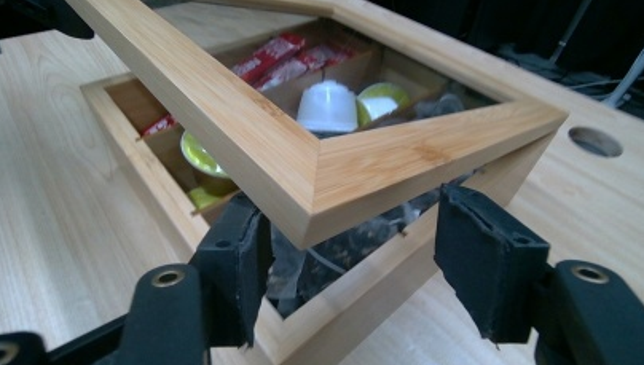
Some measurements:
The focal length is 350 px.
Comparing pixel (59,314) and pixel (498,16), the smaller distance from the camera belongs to pixel (59,314).
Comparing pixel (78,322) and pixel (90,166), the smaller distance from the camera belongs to pixel (78,322).
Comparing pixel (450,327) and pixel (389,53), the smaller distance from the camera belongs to pixel (450,327).
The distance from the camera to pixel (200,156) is 0.193m.
